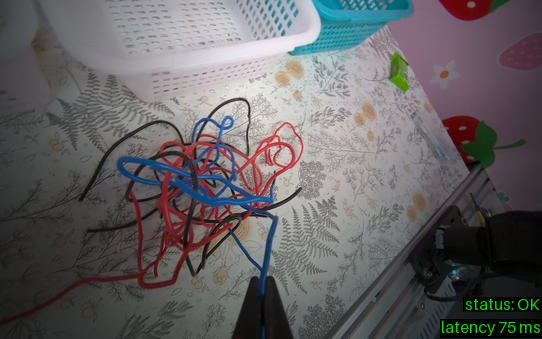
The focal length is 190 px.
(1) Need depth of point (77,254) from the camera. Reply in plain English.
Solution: Point (77,254) sits 18.7 cm from the camera.
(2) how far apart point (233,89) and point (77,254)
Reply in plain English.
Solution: The estimated distance from point (77,254) to point (233,89) is 26.2 cm.
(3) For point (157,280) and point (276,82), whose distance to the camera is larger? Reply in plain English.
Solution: Measured from the camera, the farther of point (157,280) and point (276,82) is point (276,82).
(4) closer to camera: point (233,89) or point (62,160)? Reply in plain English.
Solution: Between point (233,89) and point (62,160), the lens is nearest to point (62,160).
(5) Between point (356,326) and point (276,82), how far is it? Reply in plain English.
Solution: The straight-line distance between point (276,82) and point (356,326) is 37.2 cm.
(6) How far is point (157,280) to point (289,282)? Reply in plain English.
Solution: From point (157,280) to point (289,282) it is 15.8 cm.
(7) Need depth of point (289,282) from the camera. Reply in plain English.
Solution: Along the camera's viewing axis, point (289,282) is 25.4 cm out.
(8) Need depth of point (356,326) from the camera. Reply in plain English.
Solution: Looking through the camera, point (356,326) is about 27.2 cm away.
